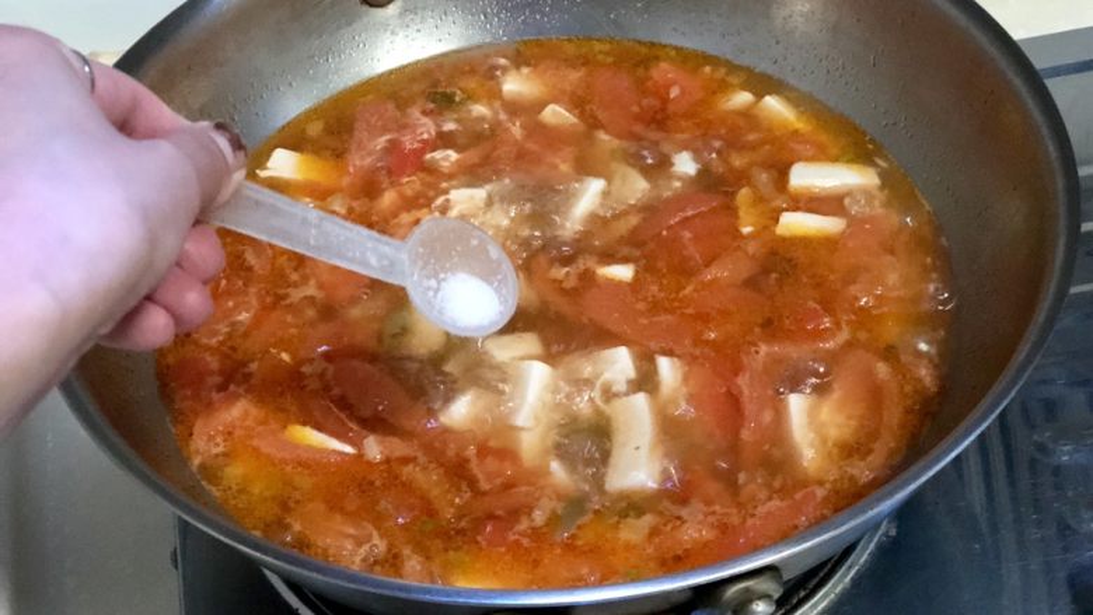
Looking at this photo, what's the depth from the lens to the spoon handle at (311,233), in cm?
It's roughly 42.5 centimeters from the lens.
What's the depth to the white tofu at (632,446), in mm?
Looks like 440 millimeters.
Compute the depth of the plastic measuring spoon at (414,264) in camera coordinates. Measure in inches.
Close to 17.6 inches.
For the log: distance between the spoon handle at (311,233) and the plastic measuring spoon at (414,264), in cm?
Roughly 3.4 centimeters in a straight line.
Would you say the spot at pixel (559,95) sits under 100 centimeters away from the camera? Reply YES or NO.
YES.
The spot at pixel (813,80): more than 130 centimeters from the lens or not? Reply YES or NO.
NO.
